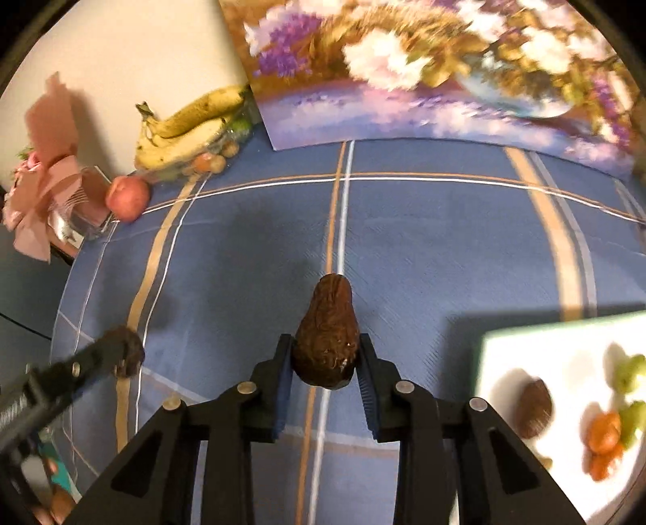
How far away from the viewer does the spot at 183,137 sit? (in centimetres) 26.1 centimeters
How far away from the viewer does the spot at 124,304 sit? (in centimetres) 24.7 centimeters
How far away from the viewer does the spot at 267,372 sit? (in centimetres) 8.9 centimeters
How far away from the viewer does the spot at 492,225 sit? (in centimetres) 17.2 centimeters
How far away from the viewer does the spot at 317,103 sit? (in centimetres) 22.7 centimeters
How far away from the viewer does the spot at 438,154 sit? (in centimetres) 22.1 centimeters
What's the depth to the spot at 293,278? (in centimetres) 19.9 centimeters
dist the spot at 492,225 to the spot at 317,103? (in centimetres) 21.9 centimeters
